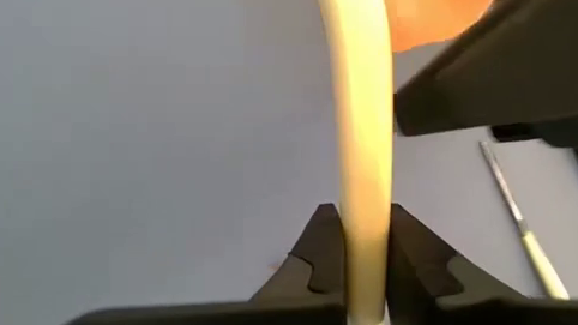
1. i need the depth for the spot at pixel (537,287)
Round it.
37 centimetres
2. i need the depth for the spot at pixel (264,115)
Round it.
24 centimetres
3. i need the depth for the spot at pixel (47,254)
Round it.
17 centimetres
